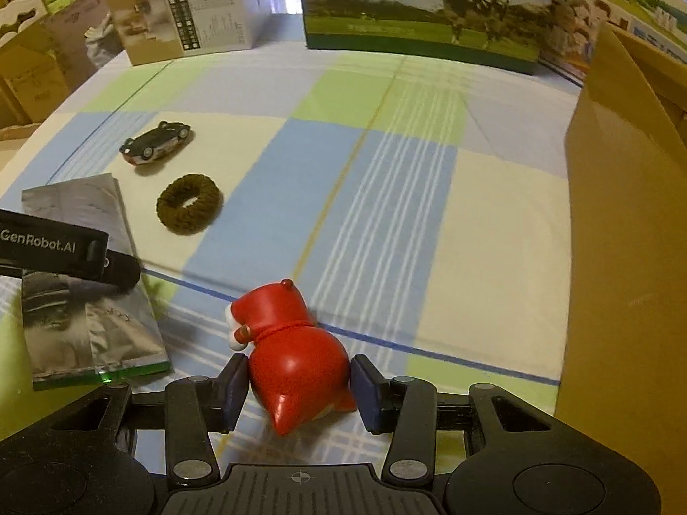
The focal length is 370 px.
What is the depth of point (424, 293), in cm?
20.1
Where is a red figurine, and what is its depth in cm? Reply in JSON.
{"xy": [299, 366], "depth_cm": 12.2}
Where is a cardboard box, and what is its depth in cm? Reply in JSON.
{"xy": [201, 2], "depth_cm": 33.3}
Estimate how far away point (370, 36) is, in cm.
34.1
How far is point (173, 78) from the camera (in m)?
0.38
